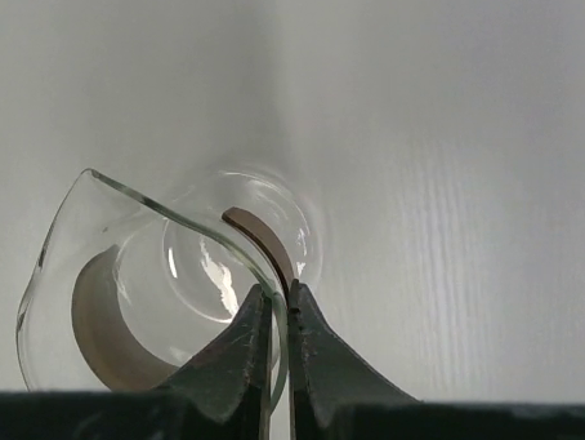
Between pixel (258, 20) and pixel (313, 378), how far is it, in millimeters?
approximately 214mm
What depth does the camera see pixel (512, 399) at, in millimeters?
approximately 271mm
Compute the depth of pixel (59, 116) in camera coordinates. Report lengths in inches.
approximately 11in
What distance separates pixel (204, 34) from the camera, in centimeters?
approximately 26cm
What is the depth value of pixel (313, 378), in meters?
approximately 0.08m
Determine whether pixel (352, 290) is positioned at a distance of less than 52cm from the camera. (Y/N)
Y
